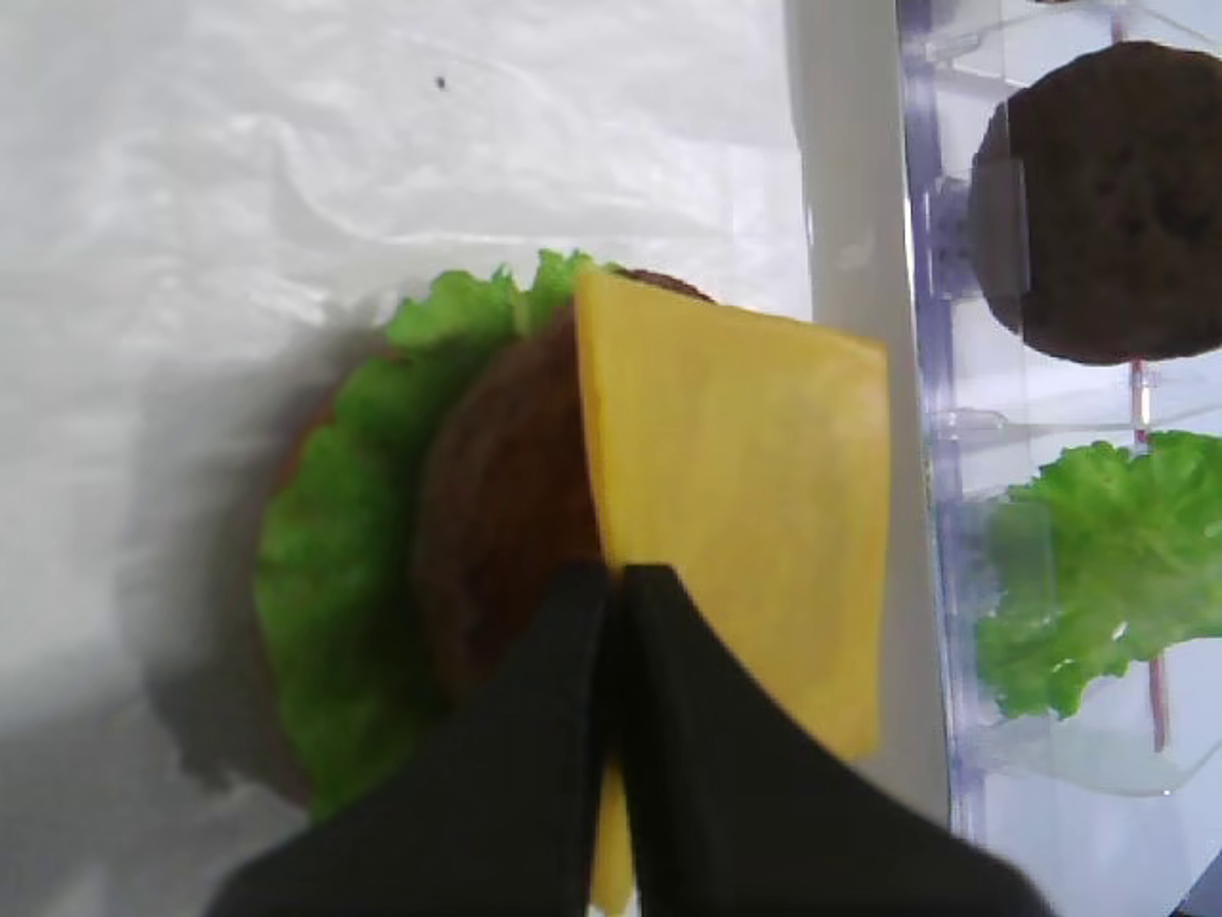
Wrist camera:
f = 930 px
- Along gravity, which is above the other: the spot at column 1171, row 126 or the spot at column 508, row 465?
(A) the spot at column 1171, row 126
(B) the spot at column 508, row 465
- A
